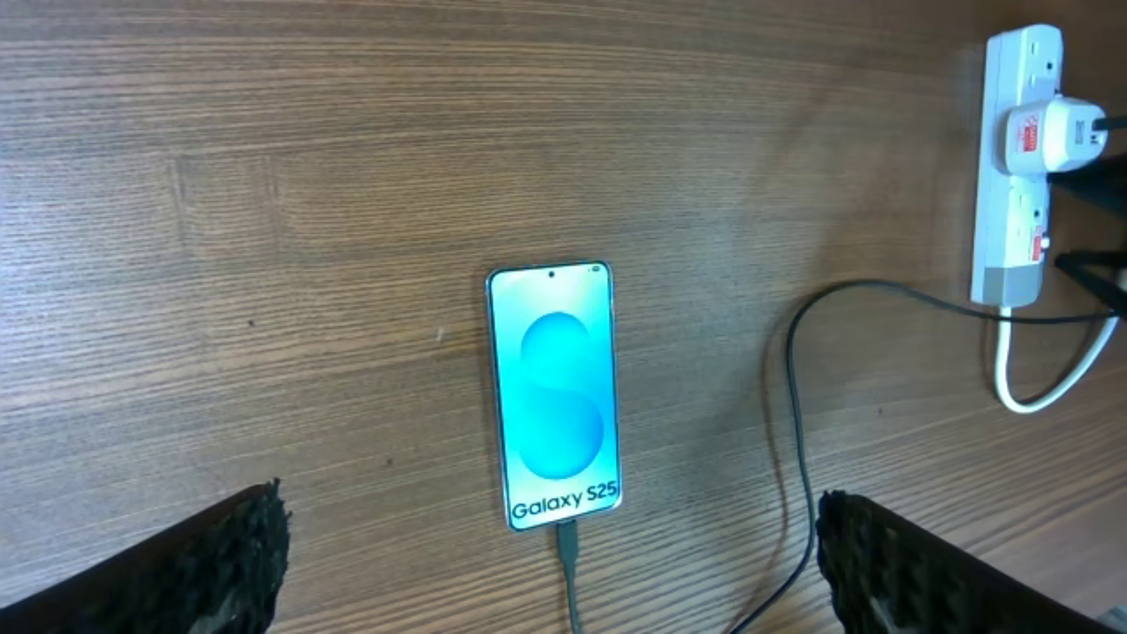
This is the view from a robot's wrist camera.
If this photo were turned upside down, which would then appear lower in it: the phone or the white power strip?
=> the white power strip
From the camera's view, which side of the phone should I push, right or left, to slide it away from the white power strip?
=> right
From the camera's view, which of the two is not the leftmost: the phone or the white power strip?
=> the white power strip
